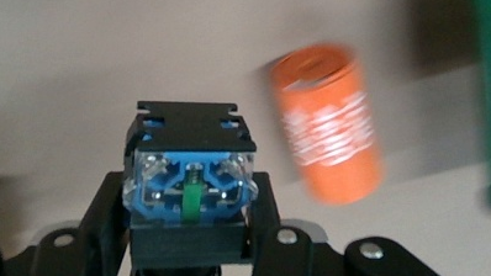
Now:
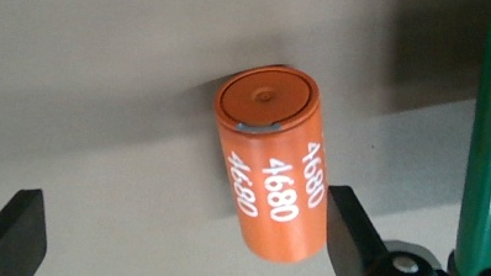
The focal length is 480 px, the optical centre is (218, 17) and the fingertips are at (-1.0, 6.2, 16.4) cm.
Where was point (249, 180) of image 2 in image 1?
[305, 130]
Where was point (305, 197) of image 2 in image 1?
[354, 141]
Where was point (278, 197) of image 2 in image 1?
[331, 142]
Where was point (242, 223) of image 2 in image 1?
[304, 174]
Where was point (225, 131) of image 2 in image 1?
[280, 96]
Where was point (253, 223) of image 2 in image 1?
[312, 170]
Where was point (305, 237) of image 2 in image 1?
[360, 177]
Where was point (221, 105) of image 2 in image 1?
[276, 76]
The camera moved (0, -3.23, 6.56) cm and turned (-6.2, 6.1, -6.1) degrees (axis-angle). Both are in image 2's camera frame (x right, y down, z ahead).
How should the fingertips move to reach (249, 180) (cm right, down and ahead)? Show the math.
Match in image 1: (305, 130)
Lens distortion: small
Corrected for the turn = (305, 130) rotated by (6.2, -6.1, 6.1) degrees = (243, 81)
Shift in y = 81 - 180 = -99 px
Pixels from centre = 81 - 17 = 64 px
Depth = (focal length × move down - pixels from centre × move ahead) / shift = (480 × (-3.23) - 64 × 6.56) / (-99) = (-1550.4 - 419.84) / (-99) = -1970.24 / (-99) = 19.9 cm
Right of the camera = (x - centre x) × depth / focal length = (249 - 218) × 19.9 / 480 = 1.3 cm
Down from the camera = (y - centre y) × depth / focal length = (180 - 17) × 19.9 / 480 = 6.8 cm
From the fingertips = (right, down, depth) - fingertips = (1.3, 6.8, 19.9) - (-1.0, 6.2, 16.4) = (2.3, 0.6, 3.5) cm
If I closed now, would that point be between the fingertips? no
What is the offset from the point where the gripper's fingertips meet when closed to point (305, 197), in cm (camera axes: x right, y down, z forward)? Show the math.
Match in image 1: (354, 141)
Lens distortion: small
Corrected for the turn = (354, 141) rotated by (6.2, -6.1, 6.1) degrees = (287, 95)
Shift in y = 95 - 197 = -102 px
Pixels from centre = 95 - 17 = 78 px
Depth = (focal length × move down - pixels from centre × move ahead) / shift = (480 × (-3.23) - 78 × 6.56) / (-102) = (-1550.4 - 511.68) / (-102) = -2062.08 / (-102) = 20.2 cm
Right of the camera = (x - centre x) × depth / focal length = (305 - 218) × 20.2 / 480 = 3.7 cm
Down from the camera = (y - centre y) × depth / focal length = (197 - 17) × 20.2 / 480 = 7.6 cm
From the fingertips = (right, down, depth) - fingertips = (3.7, 7.6, 20.2) - (-1.0, 6.2, 16.4) = (4.7, 1.4, 3.8) cm
If I closed now, would that point be between the fingertips? no
